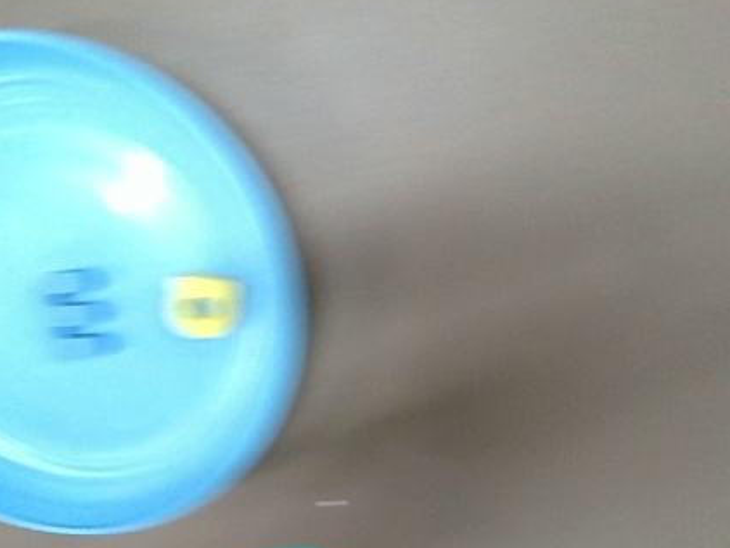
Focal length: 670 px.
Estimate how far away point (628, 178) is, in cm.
25.7
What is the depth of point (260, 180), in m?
0.264
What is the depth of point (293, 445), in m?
0.300
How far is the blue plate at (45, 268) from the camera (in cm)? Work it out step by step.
Physical size: about 19.9 cm
Edge pixels: (46, 33), (46, 529)
Size in pixels = 529 - 33 = 496 px
Distance from the camera = focal length * physical size / size in pixels = 670 * 19.9 / 496 = 26.9 cm
